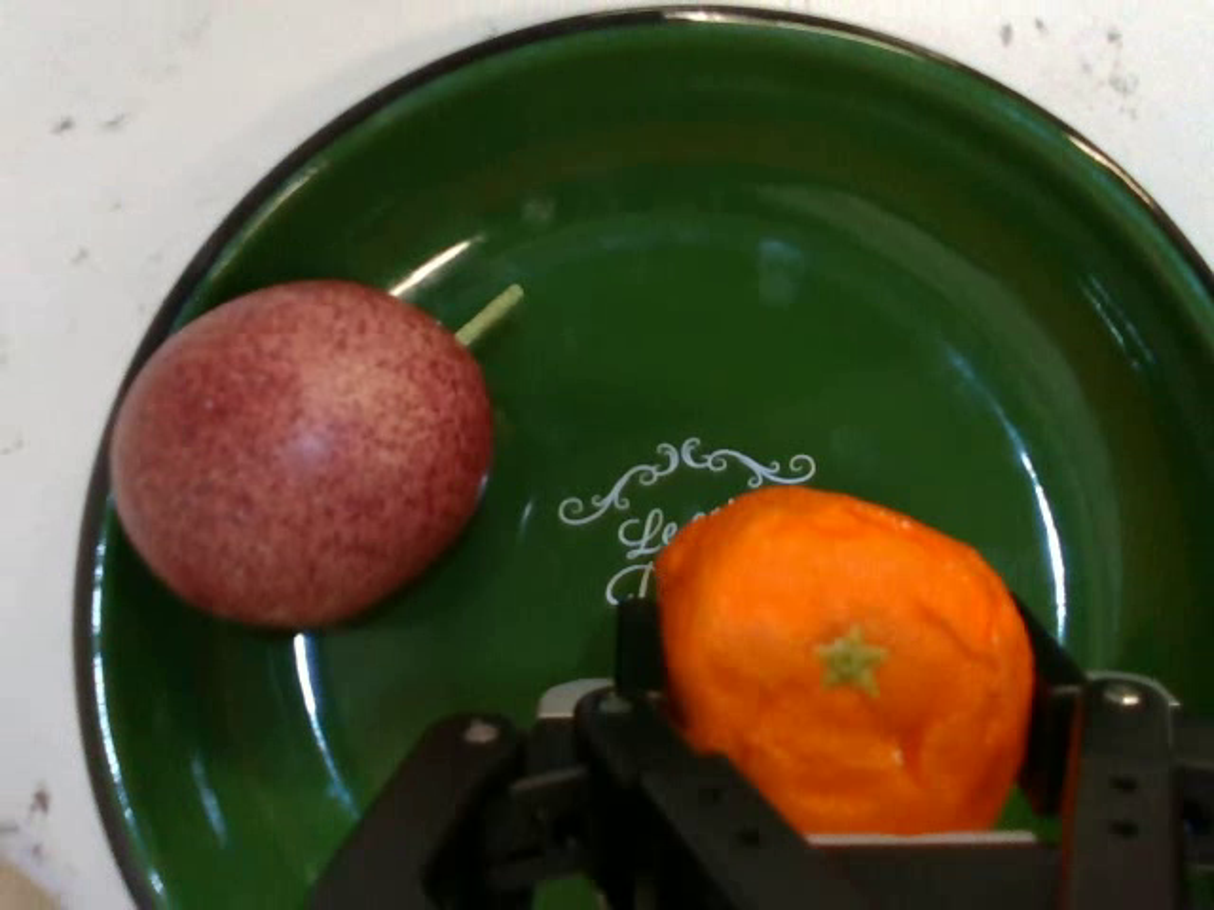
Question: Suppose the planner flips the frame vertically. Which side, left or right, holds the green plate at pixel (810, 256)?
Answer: Right

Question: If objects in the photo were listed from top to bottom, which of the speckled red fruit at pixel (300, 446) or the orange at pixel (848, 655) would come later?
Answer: The orange

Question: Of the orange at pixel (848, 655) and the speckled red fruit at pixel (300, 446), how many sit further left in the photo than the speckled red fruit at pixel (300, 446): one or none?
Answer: None

